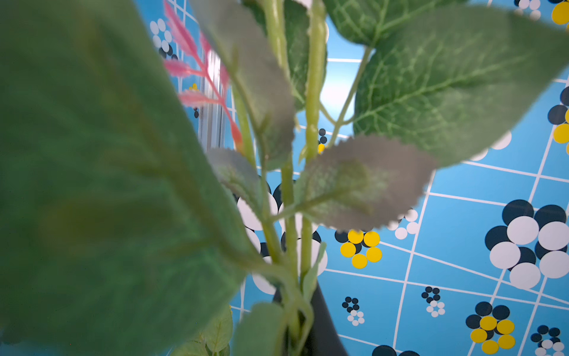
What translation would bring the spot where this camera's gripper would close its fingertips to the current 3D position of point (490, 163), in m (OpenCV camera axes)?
(0.379, -0.056, 0.290)

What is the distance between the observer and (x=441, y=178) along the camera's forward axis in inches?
15.65

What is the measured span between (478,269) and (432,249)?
0.100 meters

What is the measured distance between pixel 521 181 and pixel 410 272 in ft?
0.882

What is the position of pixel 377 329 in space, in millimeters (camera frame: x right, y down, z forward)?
(193, 349, 458)

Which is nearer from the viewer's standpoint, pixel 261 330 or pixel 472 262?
pixel 261 330

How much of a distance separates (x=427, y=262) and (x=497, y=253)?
0.135m

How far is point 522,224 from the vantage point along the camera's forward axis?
0.393m

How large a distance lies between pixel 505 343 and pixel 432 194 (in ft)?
1.173

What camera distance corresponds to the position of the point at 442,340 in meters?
0.446

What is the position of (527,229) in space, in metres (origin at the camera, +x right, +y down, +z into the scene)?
(0.462, 0.116, 0.394)

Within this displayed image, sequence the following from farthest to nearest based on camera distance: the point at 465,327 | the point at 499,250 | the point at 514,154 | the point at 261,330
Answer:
the point at 465,327, the point at 499,250, the point at 514,154, the point at 261,330

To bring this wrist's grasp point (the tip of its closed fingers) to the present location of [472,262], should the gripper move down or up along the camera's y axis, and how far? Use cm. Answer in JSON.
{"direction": "down", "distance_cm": 13.5}

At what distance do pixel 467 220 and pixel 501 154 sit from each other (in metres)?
0.135

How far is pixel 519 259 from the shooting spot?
0.403 meters

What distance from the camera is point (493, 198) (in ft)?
1.289

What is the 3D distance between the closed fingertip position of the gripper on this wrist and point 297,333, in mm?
32

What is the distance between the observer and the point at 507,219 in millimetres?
395

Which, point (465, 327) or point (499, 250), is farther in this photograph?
point (465, 327)

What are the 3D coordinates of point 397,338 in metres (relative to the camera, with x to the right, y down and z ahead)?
(0.236, 0.367, 0.456)

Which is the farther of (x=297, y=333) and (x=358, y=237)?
(x=358, y=237)

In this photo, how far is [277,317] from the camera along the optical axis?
0.064 m

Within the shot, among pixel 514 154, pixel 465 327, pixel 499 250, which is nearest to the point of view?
pixel 514 154

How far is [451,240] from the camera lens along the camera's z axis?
0.412 metres

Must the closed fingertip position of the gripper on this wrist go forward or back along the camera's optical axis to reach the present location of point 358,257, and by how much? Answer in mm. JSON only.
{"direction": "forward", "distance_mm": 342}

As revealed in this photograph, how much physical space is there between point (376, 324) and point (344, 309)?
0.257 ft

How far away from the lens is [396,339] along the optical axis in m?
0.457
